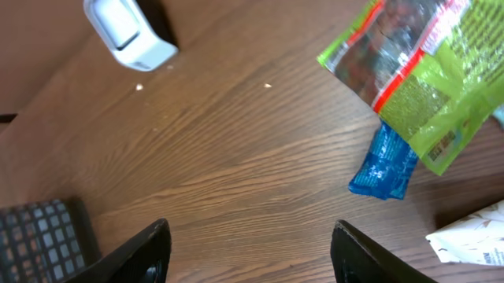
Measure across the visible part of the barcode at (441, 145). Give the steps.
True size: about 3.0 cm
Opposite edges: (430, 158), (453, 133)
Size in pixels = sqrt((453 - 430)^2 + (158 - 133)^2) = 34 px
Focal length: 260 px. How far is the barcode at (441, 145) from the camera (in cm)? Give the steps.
Depth = focal length * true size / size in pixels = 260 * 3.0 / 34 = 22.9 cm
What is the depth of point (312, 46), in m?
0.329
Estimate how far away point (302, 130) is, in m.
0.349
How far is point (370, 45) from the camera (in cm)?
25.0
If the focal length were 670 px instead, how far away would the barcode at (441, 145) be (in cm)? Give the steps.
Depth = focal length * true size / size in pixels = 670 * 3.0 / 34 = 59.1 cm
